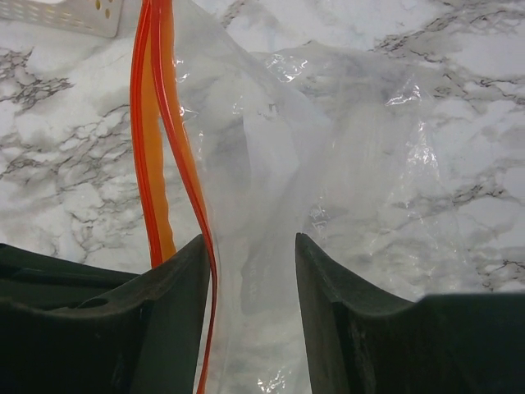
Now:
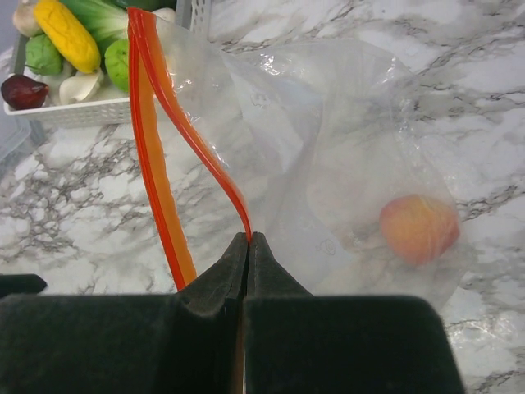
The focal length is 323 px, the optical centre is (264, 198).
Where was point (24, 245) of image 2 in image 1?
out of view
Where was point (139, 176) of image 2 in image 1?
[33, 112]
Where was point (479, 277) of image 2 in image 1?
[428, 274]
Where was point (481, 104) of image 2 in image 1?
[469, 88]
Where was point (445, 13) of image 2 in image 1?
out of view
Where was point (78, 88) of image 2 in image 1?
out of view
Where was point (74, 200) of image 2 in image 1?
out of view
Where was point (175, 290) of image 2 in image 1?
[87, 264]
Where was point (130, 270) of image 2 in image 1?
[24, 234]
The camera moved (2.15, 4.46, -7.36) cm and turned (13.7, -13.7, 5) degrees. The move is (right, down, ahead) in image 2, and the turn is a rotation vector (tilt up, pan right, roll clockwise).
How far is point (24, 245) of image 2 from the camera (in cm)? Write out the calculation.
In image 1: out of view, so can't triangulate
Depth ≈ 52.8 cm
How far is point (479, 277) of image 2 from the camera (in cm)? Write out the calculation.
In image 1: (428, 274)
Lens distortion: small
With the camera's turn undone = (428, 274) rotated by (-13.7, 13.7, -5) degrees = (578, 363)
Disparity in x = 578 − 479 = 99 px
Pixels from centre = 578 − 264 = 314 px
Depth = (focal length × move right − pixels from centre × move ahead) ÷ disparity = (323 × 2.15 − 314 × (-7.36)) ÷ 99 = (694.45 − (-2311.04)) ÷ 99 = 3005.49 ÷ 99 = 30.4 cm
